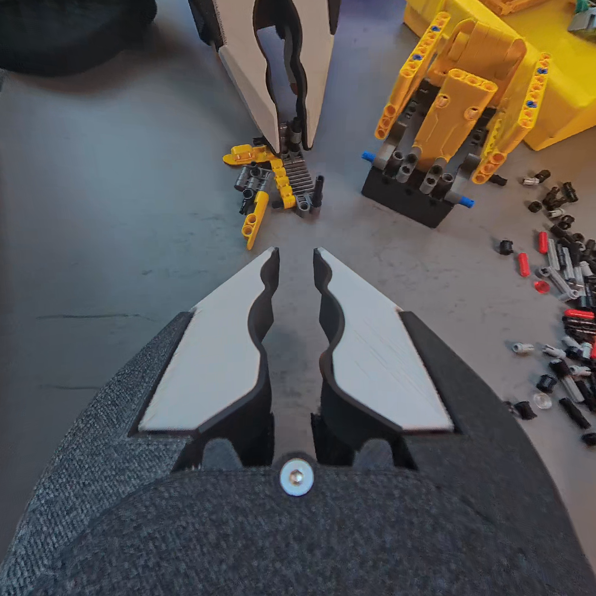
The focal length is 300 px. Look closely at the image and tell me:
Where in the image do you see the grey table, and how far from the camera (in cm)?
[95,231], 18.6 cm

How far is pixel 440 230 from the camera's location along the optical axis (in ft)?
0.671

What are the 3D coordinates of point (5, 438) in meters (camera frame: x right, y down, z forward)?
(-0.137, 0.065, 0.148)

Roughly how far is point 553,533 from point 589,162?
1.008 ft

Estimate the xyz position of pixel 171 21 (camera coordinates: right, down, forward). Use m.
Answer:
(-0.112, -0.249, 0.257)

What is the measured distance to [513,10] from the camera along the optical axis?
0.952 feet

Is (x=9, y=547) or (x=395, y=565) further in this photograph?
(x=9, y=547)

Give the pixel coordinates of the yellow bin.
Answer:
(486,17)

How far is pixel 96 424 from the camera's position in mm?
65

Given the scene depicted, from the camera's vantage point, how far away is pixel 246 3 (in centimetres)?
15.5

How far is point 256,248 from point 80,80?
200mm

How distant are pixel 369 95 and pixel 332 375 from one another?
0.260 m

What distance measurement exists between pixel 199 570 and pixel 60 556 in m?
0.020

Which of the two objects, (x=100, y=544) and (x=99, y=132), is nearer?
(x=100, y=544)

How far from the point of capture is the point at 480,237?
0.673 ft

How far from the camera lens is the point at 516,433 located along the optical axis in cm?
6.4

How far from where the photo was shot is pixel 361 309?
9.6cm

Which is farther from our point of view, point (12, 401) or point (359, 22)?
point (359, 22)

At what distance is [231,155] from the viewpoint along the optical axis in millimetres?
207
